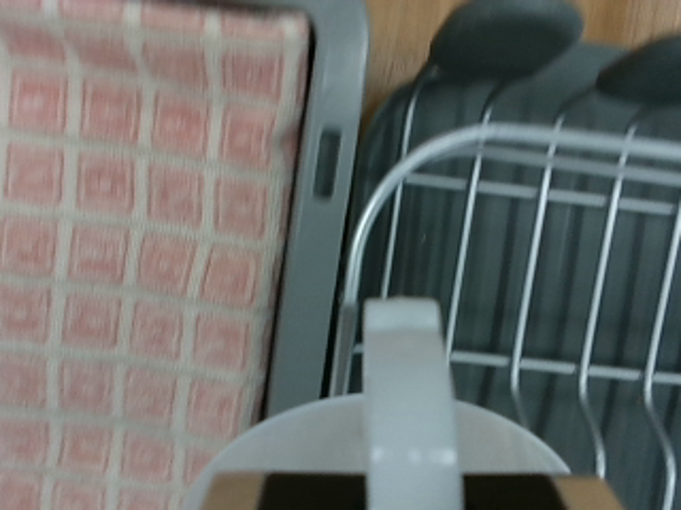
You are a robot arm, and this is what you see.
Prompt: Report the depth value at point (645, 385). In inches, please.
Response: 12.2

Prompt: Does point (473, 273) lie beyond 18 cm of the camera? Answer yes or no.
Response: Yes

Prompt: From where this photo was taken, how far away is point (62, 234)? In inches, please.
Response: 8.4

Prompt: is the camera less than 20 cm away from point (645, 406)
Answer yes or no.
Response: No

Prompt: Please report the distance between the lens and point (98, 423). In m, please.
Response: 0.228

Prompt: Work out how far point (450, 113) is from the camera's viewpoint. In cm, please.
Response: 28.7

